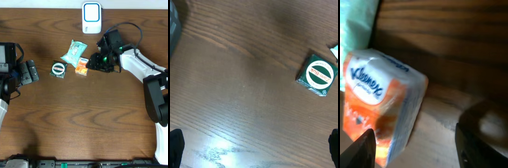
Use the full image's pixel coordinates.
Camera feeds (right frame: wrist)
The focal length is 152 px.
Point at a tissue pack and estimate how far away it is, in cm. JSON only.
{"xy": [383, 93], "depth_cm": 8.5}
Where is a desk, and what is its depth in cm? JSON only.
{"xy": [496, 55], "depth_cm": 7.5}
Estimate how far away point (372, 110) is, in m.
0.09
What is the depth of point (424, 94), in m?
0.10
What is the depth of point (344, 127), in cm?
12.3
